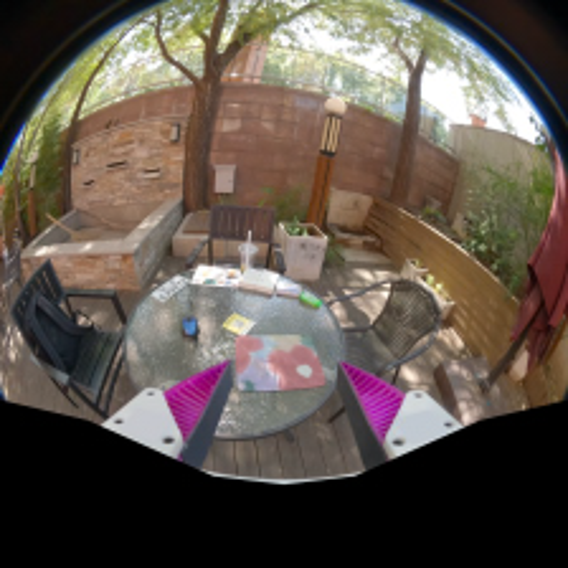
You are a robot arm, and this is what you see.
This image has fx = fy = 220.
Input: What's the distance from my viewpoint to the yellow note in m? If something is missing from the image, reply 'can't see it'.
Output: 0.75 m
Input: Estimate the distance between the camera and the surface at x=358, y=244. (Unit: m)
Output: 3.49 m
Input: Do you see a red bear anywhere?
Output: no
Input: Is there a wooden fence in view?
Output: yes
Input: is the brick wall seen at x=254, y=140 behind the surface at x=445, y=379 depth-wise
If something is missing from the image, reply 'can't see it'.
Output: yes
